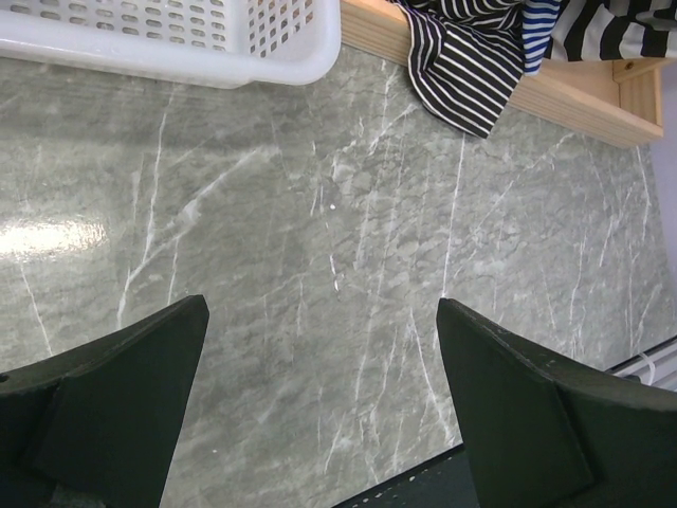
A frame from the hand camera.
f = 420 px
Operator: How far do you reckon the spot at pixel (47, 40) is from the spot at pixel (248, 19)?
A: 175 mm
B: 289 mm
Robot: A
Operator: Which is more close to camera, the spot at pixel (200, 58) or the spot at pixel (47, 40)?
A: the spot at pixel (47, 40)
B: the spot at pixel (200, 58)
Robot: A
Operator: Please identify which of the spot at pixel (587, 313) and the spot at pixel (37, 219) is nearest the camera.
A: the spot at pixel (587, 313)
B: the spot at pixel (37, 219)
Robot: B
